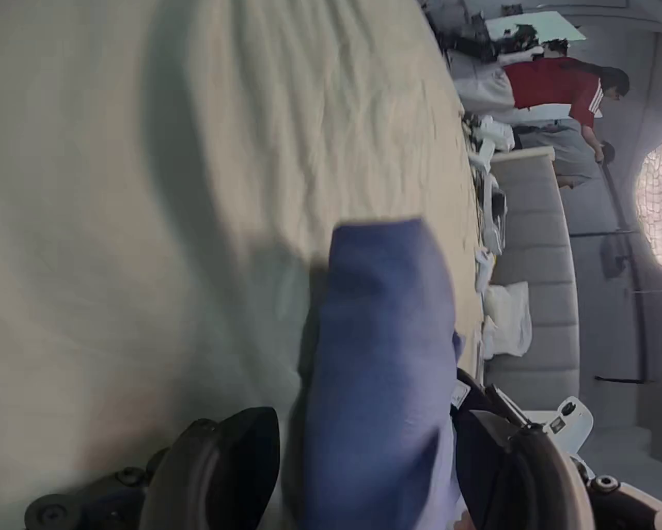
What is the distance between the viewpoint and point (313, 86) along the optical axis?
131 mm

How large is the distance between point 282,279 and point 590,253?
2395 mm

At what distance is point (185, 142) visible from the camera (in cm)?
7.6

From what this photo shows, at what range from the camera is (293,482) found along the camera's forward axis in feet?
0.34

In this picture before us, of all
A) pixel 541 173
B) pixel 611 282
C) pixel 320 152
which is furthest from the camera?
pixel 611 282

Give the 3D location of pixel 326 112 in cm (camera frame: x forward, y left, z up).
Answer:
(14.0, 0.4, 7.9)

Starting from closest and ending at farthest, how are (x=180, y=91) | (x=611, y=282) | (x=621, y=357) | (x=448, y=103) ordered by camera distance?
(x=180, y=91), (x=448, y=103), (x=621, y=357), (x=611, y=282)

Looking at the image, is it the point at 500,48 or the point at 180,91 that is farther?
the point at 500,48

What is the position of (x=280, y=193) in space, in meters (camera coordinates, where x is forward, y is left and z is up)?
(0.111, 0.020, 0.028)

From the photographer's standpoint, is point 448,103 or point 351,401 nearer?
point 351,401

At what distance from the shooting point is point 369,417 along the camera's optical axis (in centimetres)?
8.9

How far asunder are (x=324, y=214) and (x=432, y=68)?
55.4 cm

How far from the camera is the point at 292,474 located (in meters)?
0.10

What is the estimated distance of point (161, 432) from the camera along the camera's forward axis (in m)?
0.07

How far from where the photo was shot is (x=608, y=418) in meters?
1.12

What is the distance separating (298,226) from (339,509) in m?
0.11

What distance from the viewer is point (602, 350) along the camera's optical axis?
132.0cm

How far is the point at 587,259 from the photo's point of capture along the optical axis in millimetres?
1565

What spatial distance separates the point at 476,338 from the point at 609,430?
5.810 feet

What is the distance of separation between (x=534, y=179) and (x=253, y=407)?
135.8 cm

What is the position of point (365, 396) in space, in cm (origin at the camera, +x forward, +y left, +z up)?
(9.2, -1.1, -4.5)

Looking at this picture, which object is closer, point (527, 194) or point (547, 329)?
point (547, 329)

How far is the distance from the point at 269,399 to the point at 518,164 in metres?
1.41
